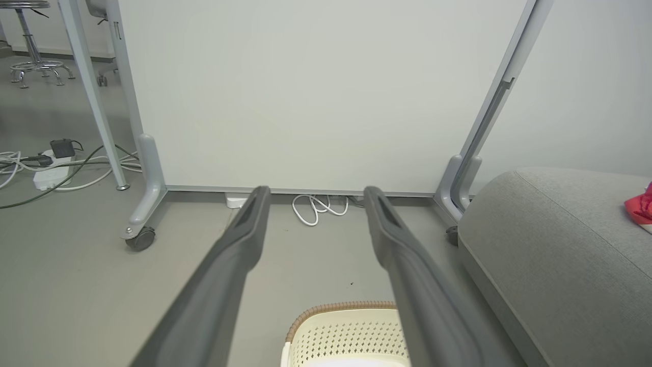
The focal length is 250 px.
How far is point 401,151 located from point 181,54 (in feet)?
2.145

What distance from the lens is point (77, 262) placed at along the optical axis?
0.573 meters

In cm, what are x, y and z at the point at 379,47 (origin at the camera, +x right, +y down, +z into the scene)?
(13.3, -32.5, 62.2)

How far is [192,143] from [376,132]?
1.728 feet

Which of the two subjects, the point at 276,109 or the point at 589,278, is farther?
the point at 276,109

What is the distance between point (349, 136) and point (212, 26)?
0.437 metres

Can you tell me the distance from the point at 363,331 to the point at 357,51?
0.624 m

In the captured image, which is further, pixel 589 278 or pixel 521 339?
pixel 521 339

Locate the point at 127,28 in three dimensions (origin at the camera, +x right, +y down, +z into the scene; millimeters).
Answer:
(-439, -326, 524)

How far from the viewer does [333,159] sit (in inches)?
30.71

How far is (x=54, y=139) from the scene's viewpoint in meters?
1.008

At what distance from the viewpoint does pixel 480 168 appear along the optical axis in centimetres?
89.0

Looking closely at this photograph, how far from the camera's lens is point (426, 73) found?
2.211 feet

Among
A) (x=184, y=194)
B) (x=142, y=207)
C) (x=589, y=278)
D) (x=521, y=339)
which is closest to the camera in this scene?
(x=589, y=278)

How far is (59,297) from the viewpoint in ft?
1.631

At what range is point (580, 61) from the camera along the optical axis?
702mm

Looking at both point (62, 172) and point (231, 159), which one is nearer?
point (231, 159)

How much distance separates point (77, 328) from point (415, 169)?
942mm

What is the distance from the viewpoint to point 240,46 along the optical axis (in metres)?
0.577

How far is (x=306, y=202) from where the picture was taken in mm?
892

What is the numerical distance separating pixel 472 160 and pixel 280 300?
0.756m

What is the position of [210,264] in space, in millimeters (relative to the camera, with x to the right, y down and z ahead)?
(-33, 25, 70)

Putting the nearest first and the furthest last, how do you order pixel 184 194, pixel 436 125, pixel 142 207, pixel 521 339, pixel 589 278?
pixel 589 278
pixel 521 339
pixel 142 207
pixel 436 125
pixel 184 194
